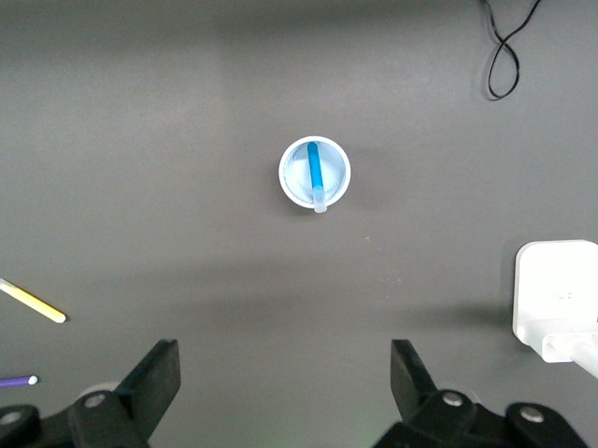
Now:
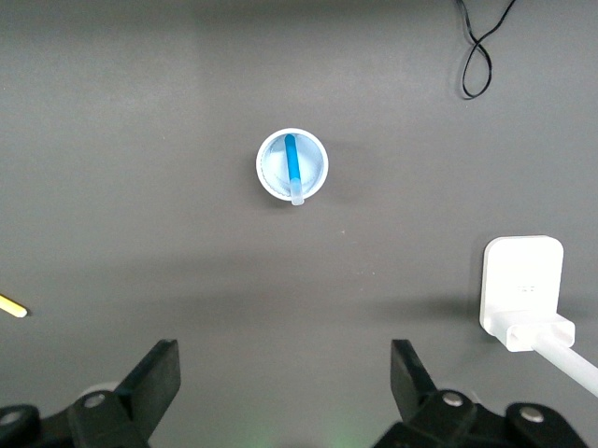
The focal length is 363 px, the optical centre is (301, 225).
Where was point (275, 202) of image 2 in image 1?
[298, 209]
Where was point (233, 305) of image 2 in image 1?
[258, 312]
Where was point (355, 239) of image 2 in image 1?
[380, 245]
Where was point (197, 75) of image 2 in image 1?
[221, 87]
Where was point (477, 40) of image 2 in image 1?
[503, 39]
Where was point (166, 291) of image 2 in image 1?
[194, 298]
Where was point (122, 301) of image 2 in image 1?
[153, 308]
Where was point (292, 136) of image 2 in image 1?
[315, 144]
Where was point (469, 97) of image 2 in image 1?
[496, 98]
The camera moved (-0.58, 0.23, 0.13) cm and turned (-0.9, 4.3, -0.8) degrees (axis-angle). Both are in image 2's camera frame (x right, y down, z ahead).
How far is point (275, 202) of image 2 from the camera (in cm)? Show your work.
Same point in image 1: (298, 209)
Lens distortion: small
Without the rotation = (298, 209) rotated by (0.9, -4.3, 0.8) degrees = (271, 203)
Disparity in x = 271 − 275 = -4 px, too small to triangulate
Depth ≈ 56.6 cm
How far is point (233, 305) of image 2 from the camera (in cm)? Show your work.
Same point in image 1: (258, 312)
Lens distortion: small
Without the rotation = (258, 312) rotated by (0.9, -4.3, 0.8) degrees = (229, 306)
Disparity in x = 229 − 233 = -4 px, too small to triangulate
Depth ≈ 60.6 cm
